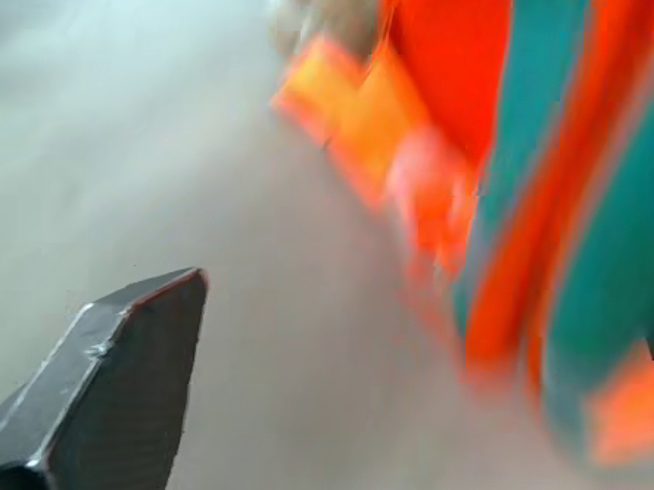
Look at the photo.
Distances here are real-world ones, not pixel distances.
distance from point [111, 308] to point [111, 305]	0.1 cm
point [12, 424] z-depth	6.4 cm
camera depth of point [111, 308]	7.9 cm
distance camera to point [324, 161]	26.6 cm
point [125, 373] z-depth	7.4 cm
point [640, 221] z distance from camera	7.7 cm
